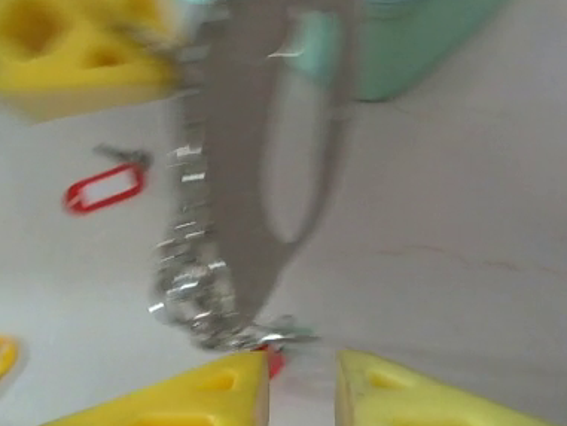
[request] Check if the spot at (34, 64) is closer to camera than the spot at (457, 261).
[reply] Yes
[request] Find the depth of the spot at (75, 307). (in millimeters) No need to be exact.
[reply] Approximately 317 mm
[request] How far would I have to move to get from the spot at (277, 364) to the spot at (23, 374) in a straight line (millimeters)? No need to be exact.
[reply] Approximately 127 mm
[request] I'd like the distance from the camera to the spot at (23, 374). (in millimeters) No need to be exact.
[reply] Approximately 299 mm
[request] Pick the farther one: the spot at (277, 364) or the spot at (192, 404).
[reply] The spot at (277, 364)
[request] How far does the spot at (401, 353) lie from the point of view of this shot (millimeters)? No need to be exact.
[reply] Approximately 304 mm
